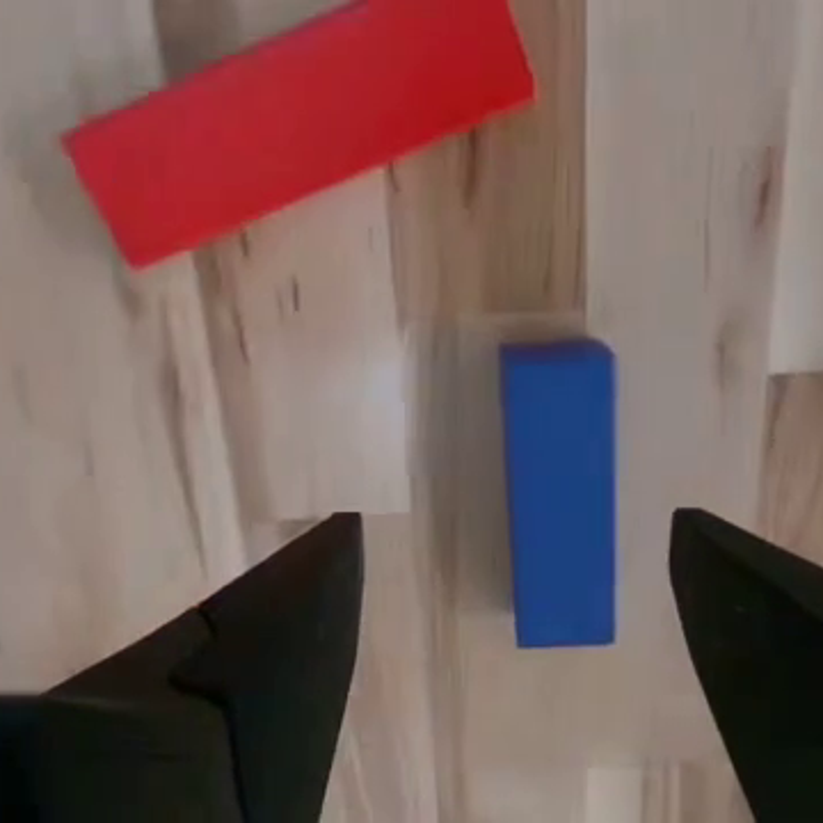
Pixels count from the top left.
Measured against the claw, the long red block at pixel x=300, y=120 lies left.
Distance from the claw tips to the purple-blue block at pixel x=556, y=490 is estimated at 6.5 centimeters.
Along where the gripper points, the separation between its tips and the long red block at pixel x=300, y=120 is 5.7 centimeters.
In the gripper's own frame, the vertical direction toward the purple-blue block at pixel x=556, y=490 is down.
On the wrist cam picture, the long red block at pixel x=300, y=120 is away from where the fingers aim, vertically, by 5.9 centimeters up.
